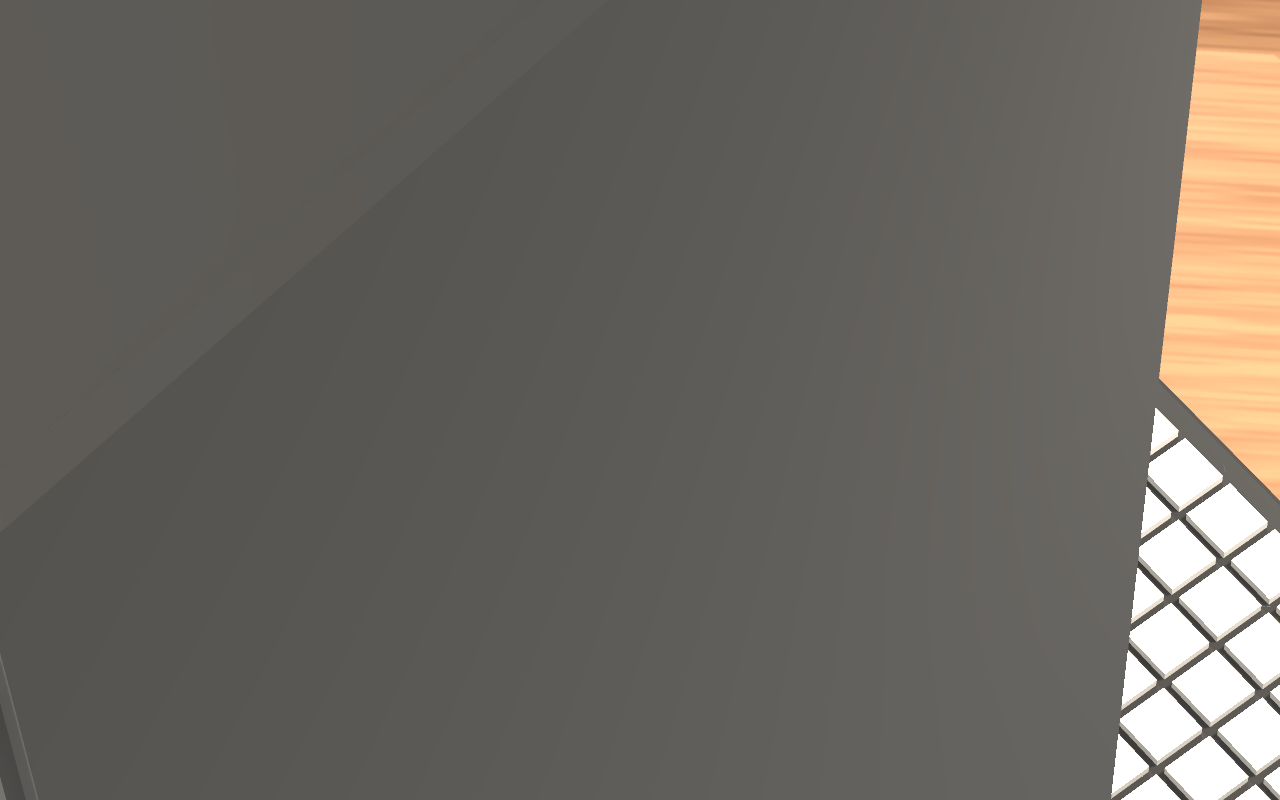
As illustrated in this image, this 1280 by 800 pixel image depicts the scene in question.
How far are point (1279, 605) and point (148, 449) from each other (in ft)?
2.266

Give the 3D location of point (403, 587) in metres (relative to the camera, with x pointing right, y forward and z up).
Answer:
(-0.041, 0.902, -0.032)

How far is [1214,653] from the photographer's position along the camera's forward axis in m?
1.432

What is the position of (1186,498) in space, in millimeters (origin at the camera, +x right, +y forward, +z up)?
(153, 1458, -28)

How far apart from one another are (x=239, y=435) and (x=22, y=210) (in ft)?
0.161

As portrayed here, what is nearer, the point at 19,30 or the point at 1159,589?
the point at 19,30

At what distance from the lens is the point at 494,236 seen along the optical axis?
0.847 m

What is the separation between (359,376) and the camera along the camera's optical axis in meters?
0.839

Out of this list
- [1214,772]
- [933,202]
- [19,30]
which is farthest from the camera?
[1214,772]

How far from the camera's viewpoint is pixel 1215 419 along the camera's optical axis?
1491 millimetres

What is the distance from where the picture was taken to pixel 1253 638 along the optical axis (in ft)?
4.704

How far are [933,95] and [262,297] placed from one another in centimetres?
19.4

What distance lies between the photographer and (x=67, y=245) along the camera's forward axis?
0.805m

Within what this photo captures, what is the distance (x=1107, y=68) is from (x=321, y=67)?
9.31 inches

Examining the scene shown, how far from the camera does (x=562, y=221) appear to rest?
2.831 ft

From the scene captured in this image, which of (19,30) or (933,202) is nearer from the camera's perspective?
(19,30)

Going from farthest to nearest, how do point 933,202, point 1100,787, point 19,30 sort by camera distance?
point 1100,787 > point 933,202 > point 19,30

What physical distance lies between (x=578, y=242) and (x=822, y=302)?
0.355ft

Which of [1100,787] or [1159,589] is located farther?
[1159,589]

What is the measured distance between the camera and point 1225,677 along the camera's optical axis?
1.428 metres

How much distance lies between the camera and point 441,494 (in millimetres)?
891

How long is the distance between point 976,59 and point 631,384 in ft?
0.305

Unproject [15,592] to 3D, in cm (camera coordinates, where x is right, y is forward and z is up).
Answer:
(-9.5, 79.3, -2.9)
